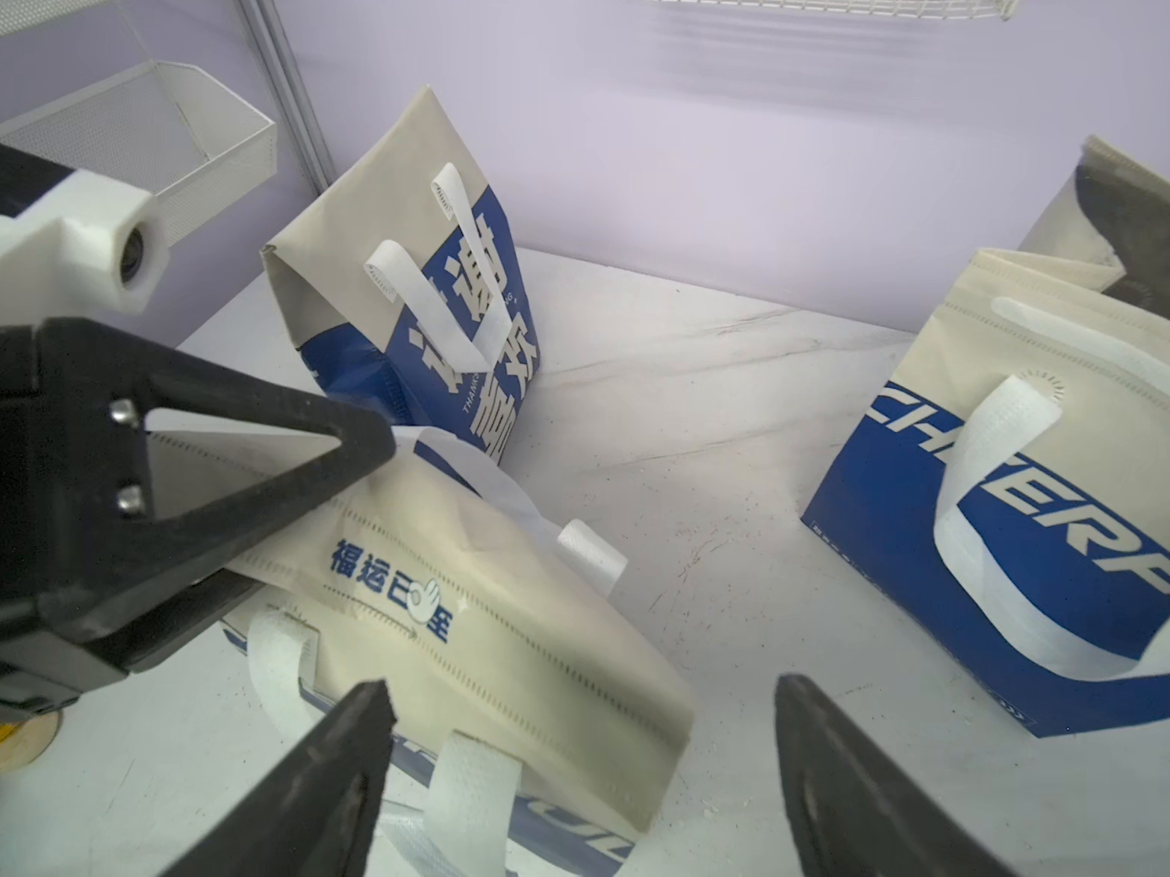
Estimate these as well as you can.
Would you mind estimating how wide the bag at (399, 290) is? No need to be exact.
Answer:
The bag at (399, 290): about 0.20 meters.
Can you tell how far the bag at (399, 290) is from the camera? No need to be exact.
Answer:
I'd estimate 0.32 meters.
